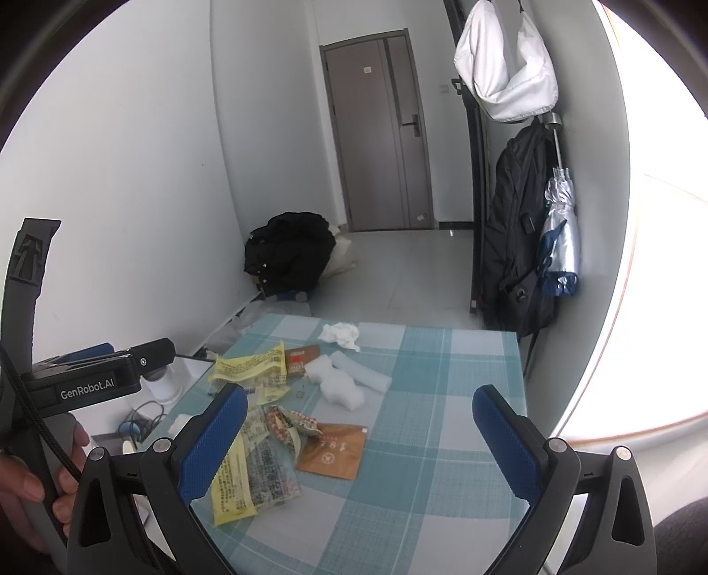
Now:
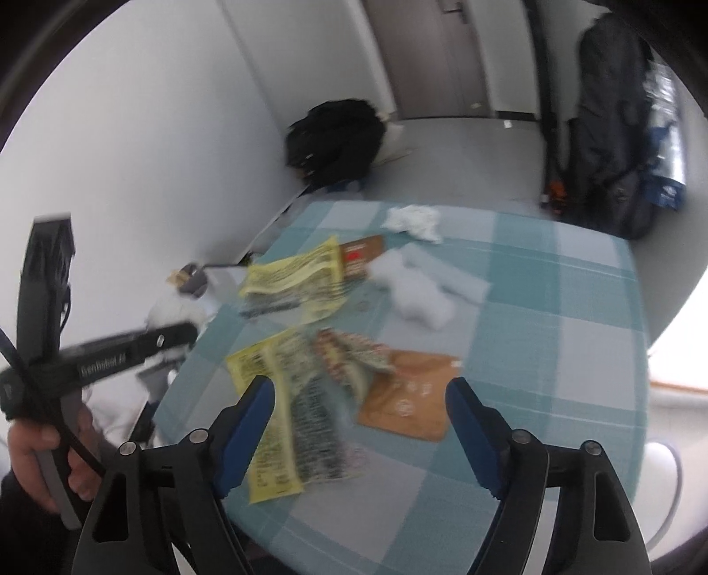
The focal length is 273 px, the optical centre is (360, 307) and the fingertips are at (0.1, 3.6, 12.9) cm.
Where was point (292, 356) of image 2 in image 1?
[250, 423]
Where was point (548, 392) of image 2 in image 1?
[434, 446]
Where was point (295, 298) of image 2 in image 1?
[252, 386]
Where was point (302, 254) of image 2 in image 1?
[258, 355]
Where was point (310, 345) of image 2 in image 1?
[263, 417]
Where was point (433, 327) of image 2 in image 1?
[349, 408]
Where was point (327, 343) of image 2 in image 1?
[275, 416]
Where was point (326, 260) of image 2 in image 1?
[276, 360]
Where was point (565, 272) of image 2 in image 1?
[454, 365]
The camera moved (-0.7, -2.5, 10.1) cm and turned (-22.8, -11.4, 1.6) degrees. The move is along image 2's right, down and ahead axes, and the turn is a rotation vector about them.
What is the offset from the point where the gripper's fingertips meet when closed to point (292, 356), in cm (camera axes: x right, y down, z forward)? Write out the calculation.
Same point in image 1: (250, 423)
Lens distortion: too large to triangulate
Depth by eye ≈ 20.9 cm
Right of the camera ≈ -5.4 cm
Down from the camera ≈ 3.9 cm
From the fingertips = (right, down, depth) − fingertips = (-5.4, 3.9, 20.9) − (0.1, 3.6, 12.9) = (-5.5, 0.3, 8.0) cm
Would closing now pinch that exact spot? no
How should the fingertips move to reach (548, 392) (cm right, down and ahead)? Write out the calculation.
Same point in image 1: (434, 446)
Lens distortion: large, but it has little effect on this depth
Without the rotation = (434, 446) rotated by (22.8, 11.4, -1.6) degrees = (487, 329)
Shift in y = 329 − 392 = -63 px
Pixels from centre = 329 − 307 = 22 px
Depth = (focal length × move down − pixels from centre × move ahead) / shift = (273 × (-2.5) − 22 × 10.1) / (-63) = (-682.5 − 222.2) / (-63) = -904.7 / (-63) = 14.4 cm
Right of the camera ≈ 12.6 cm
Down from the camera ≈ 5.7 cm
From the fingertips = (right, down, depth) − fingertips = (12.6, 5.7, 14.4) − (0.1, 3.6, 12.9) = (12.5, 2.1, 1.5) cm
Would closing now pinch that exact spot? no
